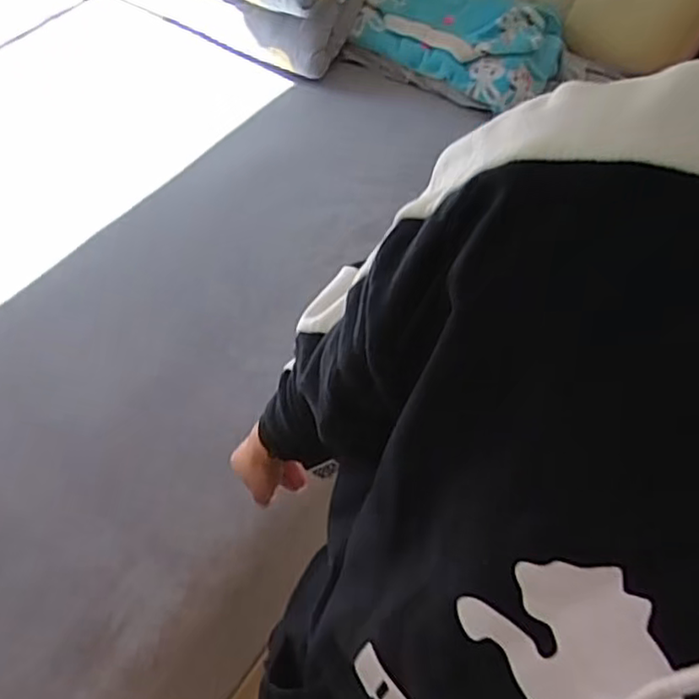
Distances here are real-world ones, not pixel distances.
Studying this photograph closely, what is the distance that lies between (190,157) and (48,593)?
1.24 meters

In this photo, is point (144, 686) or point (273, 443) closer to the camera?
point (273, 443)

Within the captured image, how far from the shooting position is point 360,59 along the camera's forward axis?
1.40 meters

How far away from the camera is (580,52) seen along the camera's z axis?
1.46 metres

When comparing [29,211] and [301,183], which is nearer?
[301,183]

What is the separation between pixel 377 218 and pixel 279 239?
0.610 ft

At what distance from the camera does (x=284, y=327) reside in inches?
42.91

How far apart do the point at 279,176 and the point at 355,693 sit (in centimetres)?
104.4

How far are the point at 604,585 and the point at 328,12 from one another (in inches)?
52.00

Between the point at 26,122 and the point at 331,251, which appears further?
the point at 26,122

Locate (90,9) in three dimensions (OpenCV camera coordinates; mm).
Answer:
(-615, -806, 1465)

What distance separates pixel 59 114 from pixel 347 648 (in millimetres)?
1581

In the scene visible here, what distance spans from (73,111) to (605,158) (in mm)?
1674

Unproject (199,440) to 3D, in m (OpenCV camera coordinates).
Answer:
(-0.228, 0.135, 0.977)

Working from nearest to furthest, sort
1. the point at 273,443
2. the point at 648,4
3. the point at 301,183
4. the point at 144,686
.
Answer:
the point at 273,443, the point at 144,686, the point at 301,183, the point at 648,4

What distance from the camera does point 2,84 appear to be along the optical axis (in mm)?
1434

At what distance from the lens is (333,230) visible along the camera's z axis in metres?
1.21

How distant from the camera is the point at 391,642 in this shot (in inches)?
12.62

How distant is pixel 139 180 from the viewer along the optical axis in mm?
1769

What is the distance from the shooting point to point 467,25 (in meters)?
1.31

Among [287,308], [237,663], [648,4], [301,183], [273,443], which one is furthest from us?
[648,4]

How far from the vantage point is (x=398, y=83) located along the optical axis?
4.567 ft

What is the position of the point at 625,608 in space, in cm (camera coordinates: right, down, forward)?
(8.4, 7.9, 21.2)
